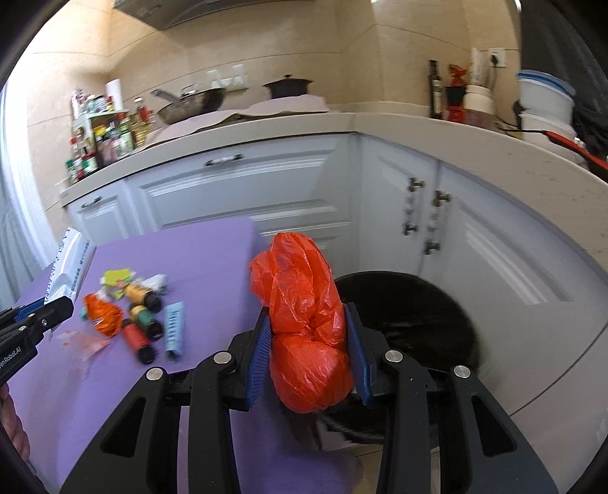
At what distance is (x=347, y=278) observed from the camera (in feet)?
1.202

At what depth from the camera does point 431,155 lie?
0.295m

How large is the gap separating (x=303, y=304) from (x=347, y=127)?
0.655 meters

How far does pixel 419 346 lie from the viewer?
367 millimetres

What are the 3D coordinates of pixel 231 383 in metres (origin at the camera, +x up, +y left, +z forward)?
(-0.042, 0.025, 0.066)

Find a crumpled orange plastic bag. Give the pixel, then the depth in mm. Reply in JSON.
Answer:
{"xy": [304, 323], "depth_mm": 102}

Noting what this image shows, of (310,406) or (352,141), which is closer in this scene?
(310,406)

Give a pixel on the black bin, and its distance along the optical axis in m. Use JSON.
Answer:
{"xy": [418, 312], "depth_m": 0.366}

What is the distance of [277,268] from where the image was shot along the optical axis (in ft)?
0.372

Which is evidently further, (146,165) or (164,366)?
(146,165)

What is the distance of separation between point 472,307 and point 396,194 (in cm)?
31.0

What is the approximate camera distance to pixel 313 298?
0.349 feet

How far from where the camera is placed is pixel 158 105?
87.9 centimetres

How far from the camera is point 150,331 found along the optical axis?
193 mm

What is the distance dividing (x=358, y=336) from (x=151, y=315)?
0.750 ft

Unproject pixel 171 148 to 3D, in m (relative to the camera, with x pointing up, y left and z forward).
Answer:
(0.325, 0.412, 0.567)

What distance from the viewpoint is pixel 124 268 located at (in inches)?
12.86

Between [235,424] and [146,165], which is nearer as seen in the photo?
[235,424]

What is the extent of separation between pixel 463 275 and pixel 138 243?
1.983 feet
